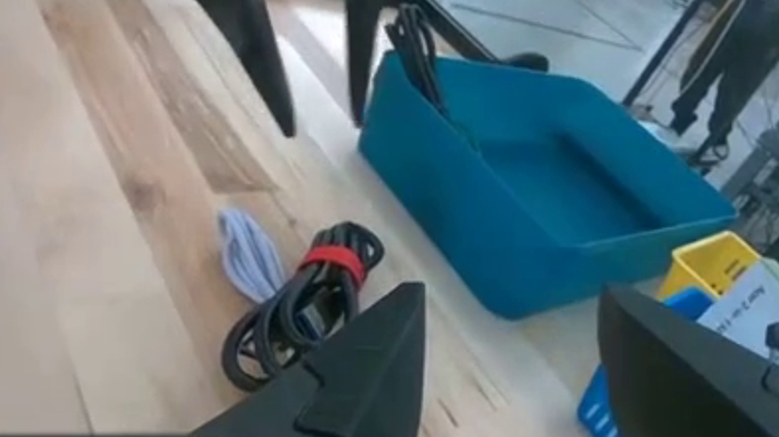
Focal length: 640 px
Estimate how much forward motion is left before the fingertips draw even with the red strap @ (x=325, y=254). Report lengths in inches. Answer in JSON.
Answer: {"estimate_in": 6.1}
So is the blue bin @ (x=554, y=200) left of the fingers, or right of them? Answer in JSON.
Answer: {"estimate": "right"}
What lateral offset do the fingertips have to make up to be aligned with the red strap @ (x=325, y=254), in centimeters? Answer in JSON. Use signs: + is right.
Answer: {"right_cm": -6.6}
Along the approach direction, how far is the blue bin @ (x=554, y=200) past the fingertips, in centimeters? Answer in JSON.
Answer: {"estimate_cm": 38.9}
